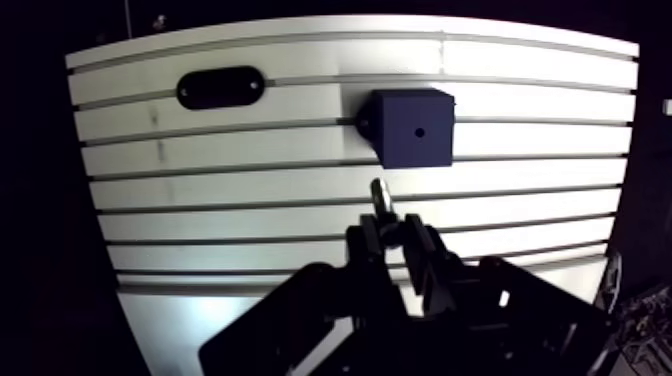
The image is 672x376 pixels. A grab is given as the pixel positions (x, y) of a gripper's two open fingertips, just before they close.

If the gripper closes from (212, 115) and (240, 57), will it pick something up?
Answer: Yes

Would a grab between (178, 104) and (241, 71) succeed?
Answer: No

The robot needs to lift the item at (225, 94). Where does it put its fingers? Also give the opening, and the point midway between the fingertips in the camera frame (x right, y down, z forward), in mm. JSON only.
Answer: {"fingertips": [[218, 58], [222, 118]], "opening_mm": 71, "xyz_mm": [-116, -119, 418]}

